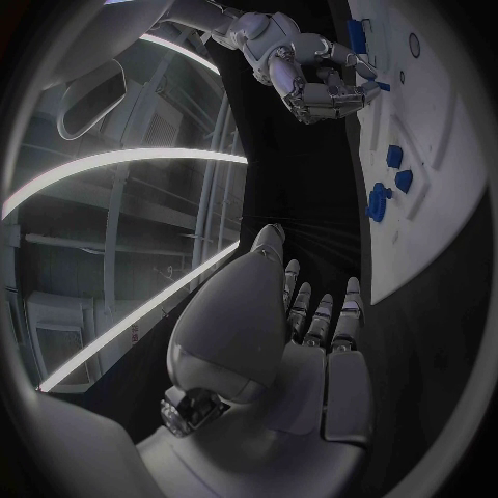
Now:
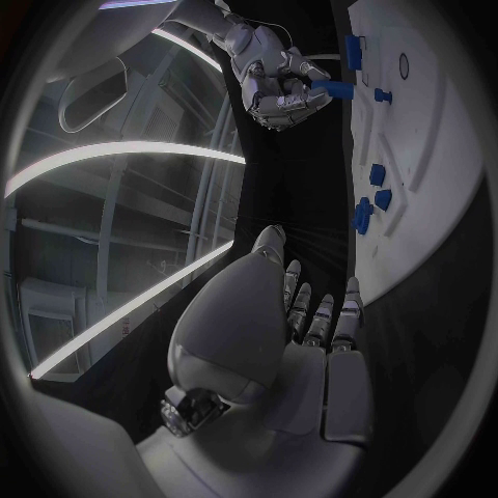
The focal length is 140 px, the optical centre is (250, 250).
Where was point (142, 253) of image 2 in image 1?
[148, 260]
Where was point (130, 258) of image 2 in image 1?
[136, 266]
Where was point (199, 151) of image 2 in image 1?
[201, 154]
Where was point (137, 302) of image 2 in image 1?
[145, 309]
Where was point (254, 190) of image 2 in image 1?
[258, 188]
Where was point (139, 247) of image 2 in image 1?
[145, 254]
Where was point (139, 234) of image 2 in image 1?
[144, 242]
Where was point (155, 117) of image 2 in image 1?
[154, 124]
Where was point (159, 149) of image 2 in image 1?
[160, 155]
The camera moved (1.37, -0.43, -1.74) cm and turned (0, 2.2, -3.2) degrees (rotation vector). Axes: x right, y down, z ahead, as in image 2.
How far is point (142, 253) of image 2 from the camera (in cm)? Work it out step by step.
Same point in image 1: (148, 260)
Lens distortion: too large to triangulate
Depth by eye ≈ 184.1 cm
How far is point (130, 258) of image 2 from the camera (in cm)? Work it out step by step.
Same point in image 1: (136, 266)
Lens distortion: too large to triangulate
Depth by eye ≈ 168.3 cm
